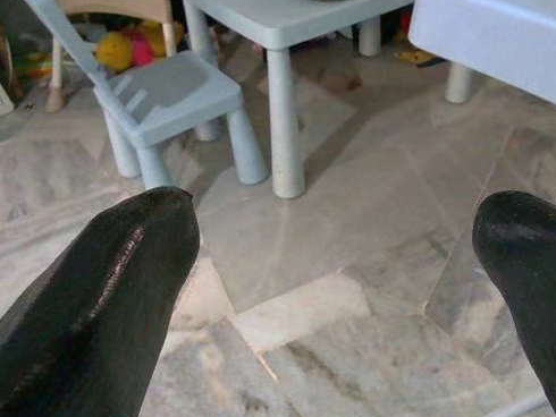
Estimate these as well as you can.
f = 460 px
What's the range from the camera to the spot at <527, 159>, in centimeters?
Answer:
I'd estimate 119.4 centimeters.
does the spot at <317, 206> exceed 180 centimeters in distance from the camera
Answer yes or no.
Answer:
no
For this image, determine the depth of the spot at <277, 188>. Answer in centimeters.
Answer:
That's 117.0 centimeters.
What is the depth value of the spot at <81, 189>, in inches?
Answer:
Around 50.8 inches.
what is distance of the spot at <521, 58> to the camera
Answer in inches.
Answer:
Close to 9.5 inches.
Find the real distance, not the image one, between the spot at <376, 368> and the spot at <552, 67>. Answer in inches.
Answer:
Somewhere around 29.8 inches.
